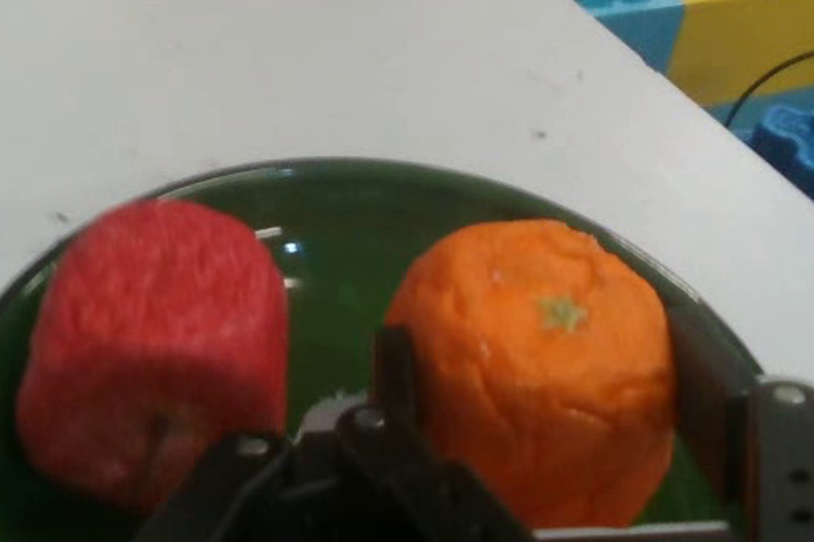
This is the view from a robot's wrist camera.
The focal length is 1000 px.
Input: Estimate the red toy fruit located at (155, 341)'s real width, not how big it looks in the image.
Output: roughly 6.4 cm
Input: What depth would a depth sensor at the camera report for the green plate?
Output: roughly 34.7 cm
Input: Which has the larger depth value, the orange fruit located at (535, 358) or the red toy fruit located at (155, 341)?
Output: the red toy fruit
